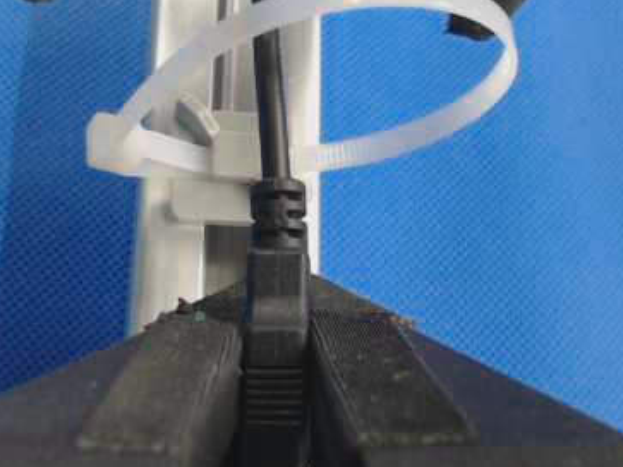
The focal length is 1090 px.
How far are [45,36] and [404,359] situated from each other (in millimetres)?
130

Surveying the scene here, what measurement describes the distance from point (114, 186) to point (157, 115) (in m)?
0.06

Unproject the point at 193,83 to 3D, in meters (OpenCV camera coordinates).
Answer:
(-0.016, -0.021, 0.151)

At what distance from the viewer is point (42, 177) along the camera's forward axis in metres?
0.20

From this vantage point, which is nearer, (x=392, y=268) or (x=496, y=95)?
(x=496, y=95)

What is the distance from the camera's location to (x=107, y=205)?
19.8 centimetres

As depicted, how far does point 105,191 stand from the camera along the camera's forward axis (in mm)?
199

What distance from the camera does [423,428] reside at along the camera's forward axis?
8.2cm

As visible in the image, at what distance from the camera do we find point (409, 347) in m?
0.11

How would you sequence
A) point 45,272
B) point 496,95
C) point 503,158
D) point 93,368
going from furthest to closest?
1. point 503,158
2. point 45,272
3. point 496,95
4. point 93,368

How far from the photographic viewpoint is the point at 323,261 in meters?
0.20

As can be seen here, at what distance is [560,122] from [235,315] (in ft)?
0.40

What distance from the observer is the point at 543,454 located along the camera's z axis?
0.245ft

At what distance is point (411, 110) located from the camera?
0.729ft

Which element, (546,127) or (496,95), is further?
(546,127)

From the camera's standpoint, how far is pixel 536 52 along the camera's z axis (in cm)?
23.6

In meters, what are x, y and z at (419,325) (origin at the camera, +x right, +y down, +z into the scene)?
(0.020, 0.017, 0.203)

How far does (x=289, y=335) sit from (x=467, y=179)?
105 mm

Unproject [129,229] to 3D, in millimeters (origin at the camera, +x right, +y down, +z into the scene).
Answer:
(-33, -1, 197)

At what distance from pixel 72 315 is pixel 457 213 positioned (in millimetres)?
77

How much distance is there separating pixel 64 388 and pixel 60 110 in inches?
4.75

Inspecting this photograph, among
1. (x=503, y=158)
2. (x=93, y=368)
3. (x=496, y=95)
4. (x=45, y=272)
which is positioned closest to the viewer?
(x=93, y=368)
